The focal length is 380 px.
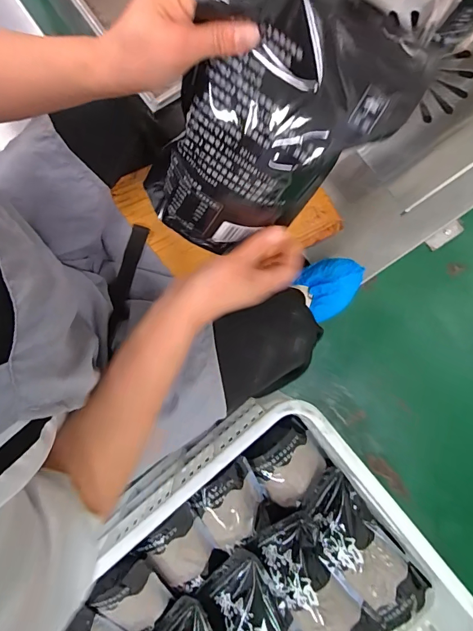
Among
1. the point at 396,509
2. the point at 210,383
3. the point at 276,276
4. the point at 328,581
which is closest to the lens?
the point at 276,276

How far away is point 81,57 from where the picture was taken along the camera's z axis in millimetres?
243

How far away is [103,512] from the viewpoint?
0.311 m

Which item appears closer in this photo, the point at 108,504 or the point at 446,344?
the point at 108,504

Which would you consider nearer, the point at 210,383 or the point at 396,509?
the point at 210,383

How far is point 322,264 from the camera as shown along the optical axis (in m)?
0.769

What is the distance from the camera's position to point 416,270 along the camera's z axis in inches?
37.06

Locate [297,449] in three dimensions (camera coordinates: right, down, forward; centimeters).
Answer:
(9.6, 21.6, 69.4)

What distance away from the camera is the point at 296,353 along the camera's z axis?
0.403m

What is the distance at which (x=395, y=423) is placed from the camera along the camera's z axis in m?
0.903

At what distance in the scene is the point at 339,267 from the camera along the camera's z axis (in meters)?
0.757

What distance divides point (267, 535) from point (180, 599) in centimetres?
17.4

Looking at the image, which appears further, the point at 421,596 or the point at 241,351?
the point at 421,596

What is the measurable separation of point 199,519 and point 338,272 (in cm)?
49.9

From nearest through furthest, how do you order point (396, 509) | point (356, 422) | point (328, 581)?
point (396, 509), point (328, 581), point (356, 422)

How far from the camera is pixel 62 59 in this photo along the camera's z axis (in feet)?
0.810

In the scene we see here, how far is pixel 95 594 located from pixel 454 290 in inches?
37.06

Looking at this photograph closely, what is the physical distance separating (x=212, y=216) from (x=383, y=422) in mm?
724

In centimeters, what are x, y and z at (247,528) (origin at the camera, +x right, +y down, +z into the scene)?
(1.1, 35.4, 70.8)

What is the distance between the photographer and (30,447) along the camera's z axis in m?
0.209

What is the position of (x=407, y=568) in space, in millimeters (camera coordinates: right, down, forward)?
(273, 407, 723)

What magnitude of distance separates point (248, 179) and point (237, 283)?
90 mm

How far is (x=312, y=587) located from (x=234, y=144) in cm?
70.0
